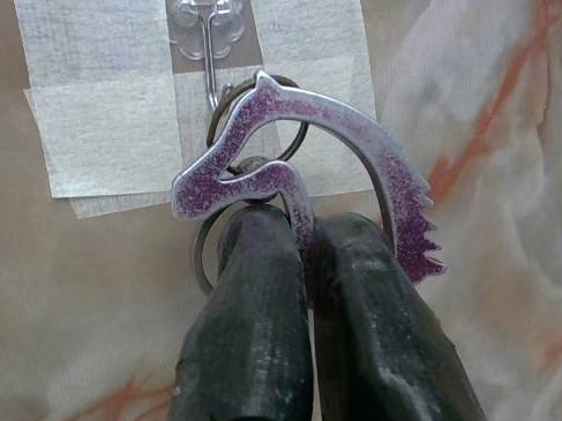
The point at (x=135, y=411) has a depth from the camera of 13.6cm.
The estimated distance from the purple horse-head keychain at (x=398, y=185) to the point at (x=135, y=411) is 10.1cm.
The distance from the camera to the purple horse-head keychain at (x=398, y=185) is 10.3cm.
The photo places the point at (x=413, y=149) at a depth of 15.2cm.
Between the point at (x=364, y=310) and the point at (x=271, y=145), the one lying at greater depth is the point at (x=271, y=145).
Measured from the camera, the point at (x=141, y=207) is 12.1cm away.
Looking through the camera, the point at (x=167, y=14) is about 11.3cm away.
